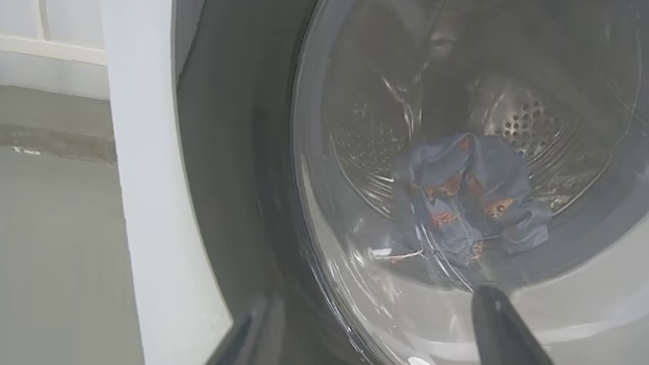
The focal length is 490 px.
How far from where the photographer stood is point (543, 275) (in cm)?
45.5

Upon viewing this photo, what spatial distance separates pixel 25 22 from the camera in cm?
121.2

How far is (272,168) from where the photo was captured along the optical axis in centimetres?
40.2

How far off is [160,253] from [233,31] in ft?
0.732

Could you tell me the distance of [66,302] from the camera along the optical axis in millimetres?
843

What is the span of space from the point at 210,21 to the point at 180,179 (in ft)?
0.464

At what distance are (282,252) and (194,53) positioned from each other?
0.163 meters

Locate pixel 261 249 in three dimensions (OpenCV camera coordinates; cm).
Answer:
(-5.1, 5.7, 41.6)

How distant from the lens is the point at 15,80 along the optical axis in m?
1.330

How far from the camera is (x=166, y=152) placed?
428 mm

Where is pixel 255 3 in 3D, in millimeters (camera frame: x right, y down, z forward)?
(-42, -114, 339)

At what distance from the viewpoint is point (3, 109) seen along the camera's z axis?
49.89 inches

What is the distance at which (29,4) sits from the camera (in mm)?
1193

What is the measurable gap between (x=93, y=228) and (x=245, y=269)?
2.415ft

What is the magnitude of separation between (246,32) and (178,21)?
0.152 ft

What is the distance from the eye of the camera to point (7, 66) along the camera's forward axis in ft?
4.317

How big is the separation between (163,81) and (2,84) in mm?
1171

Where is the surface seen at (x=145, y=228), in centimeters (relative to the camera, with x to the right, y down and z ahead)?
(-15.8, 4.3, 46.0)
